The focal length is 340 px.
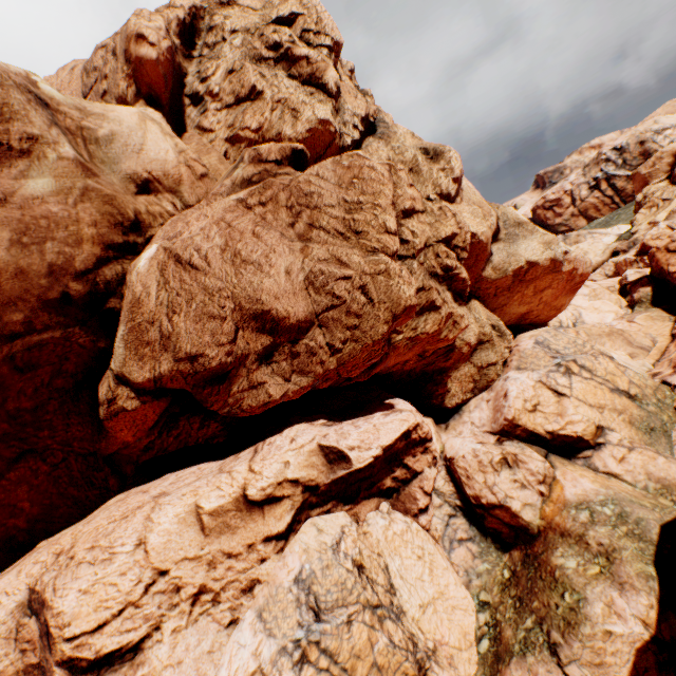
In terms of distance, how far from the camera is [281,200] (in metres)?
12.1

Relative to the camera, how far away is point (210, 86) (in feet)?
51.9

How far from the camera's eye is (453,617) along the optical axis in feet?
40.9

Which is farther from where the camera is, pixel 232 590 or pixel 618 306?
pixel 618 306

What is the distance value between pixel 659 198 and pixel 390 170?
3356 cm

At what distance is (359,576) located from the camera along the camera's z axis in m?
10.7

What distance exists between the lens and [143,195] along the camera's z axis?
495 inches

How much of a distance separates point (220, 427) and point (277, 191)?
29.3 feet

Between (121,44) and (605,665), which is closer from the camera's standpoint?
(605,665)

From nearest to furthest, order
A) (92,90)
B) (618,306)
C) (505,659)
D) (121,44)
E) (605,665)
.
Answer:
1. (605,665)
2. (505,659)
3. (121,44)
4. (92,90)
5. (618,306)

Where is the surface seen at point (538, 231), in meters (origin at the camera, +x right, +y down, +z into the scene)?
(10.09, -5.35, 17.03)

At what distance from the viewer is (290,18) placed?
16.5m

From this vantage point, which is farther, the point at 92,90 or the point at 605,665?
the point at 92,90

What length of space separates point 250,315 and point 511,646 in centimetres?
1368

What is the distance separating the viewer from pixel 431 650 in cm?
1138

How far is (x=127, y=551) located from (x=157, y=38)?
18552 millimetres

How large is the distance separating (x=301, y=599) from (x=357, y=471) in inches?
153

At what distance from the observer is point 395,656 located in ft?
33.3

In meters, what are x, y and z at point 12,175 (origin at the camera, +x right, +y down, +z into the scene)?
(-8.77, -4.36, 9.09)

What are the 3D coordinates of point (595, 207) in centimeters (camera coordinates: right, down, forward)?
(5964, -3025, 7838)

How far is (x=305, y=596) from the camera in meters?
9.87

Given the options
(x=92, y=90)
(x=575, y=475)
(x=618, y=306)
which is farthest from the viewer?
(x=618, y=306)

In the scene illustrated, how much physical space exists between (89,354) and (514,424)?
16069 mm
